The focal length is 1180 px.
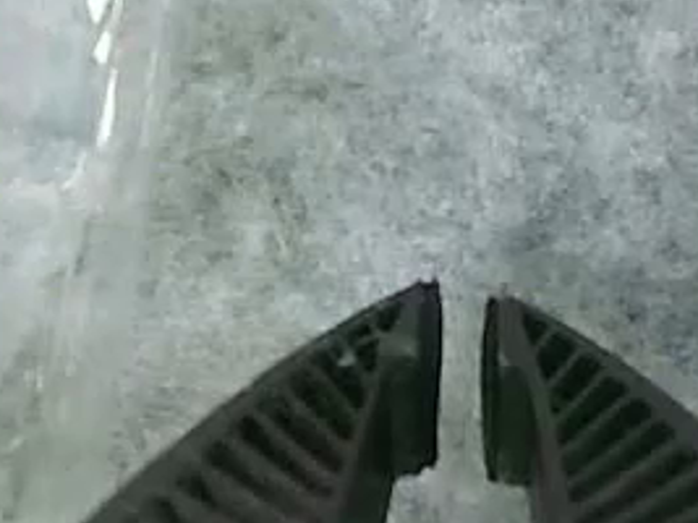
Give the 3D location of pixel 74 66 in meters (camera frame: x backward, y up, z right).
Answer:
(-0.142, 0.023, -0.031)

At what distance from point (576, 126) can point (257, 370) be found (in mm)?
46

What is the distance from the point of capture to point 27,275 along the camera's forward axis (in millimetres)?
142

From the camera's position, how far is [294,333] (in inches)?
5.53

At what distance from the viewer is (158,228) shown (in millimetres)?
143

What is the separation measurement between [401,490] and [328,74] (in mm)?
49

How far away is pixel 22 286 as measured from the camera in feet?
0.466

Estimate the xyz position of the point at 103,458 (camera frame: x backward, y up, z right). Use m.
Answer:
(-0.144, -0.022, -0.027)

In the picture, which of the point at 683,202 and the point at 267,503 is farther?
the point at 683,202

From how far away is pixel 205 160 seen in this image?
0.468 feet

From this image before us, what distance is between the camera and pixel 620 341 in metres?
0.135

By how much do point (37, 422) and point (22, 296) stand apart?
0.014m

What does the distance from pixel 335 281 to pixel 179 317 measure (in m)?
0.018

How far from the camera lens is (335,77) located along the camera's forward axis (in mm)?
141

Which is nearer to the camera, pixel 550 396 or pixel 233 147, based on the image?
pixel 550 396

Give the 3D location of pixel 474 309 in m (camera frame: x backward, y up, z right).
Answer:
(-0.138, -0.006, 0.014)

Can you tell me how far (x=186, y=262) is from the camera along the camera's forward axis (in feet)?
0.468

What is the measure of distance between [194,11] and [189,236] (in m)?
0.027

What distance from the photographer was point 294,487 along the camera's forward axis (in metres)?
0.102

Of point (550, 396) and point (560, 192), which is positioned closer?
point (550, 396)
